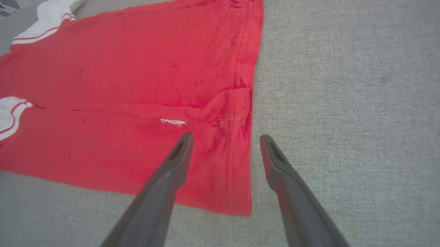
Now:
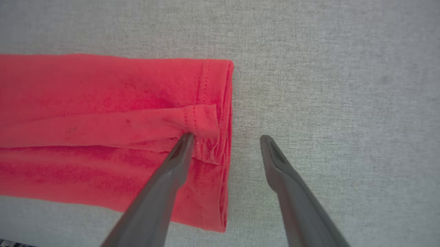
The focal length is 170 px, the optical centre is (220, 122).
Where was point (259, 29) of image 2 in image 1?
[314, 106]
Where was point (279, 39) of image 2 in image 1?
[333, 114]
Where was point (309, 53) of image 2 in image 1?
[362, 125]
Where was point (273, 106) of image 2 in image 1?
[335, 172]
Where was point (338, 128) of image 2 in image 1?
[400, 192]
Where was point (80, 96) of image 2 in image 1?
hidden
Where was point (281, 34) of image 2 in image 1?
[334, 110]
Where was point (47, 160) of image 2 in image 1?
hidden
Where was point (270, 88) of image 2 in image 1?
[330, 155]
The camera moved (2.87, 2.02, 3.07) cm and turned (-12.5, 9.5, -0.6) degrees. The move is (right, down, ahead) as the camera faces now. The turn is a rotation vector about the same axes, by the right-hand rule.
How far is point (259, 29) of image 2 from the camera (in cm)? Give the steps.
Same point in image 1: (314, 106)
Lens distortion: small
Corrected for the turn = (314, 106) rotated by (12.5, -9.5, 0.6) degrees = (283, 71)
Disparity in y = 71 - 29 = 42 px
Pixels from centre = 71 - 122 = -51 px
Depth = (focal length * move down - pixels from centre * move ahead) / disparity = (170 * 2.02 - (-51) * 3.07) / 42 = (343.4 - (-156.57)) / 42 = 499.97 / 42 = 11.9 cm
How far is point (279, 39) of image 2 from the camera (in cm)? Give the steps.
Same point in image 1: (333, 114)
Lens distortion: small
Corrected for the turn = (333, 114) rotated by (12.5, -9.5, 0.6) degrees = (299, 79)
Disparity in y = 79 - 39 = 40 px
Pixels from centre = 79 - 122 = -43 px
Depth = (focal length * move down - pixels from centre * move ahead) / disparity = (170 * 2.02 - (-43) * 3.07) / 40 = (343.4 - (-132.01)) / 40 = 475.41 / 40 = 11.9 cm
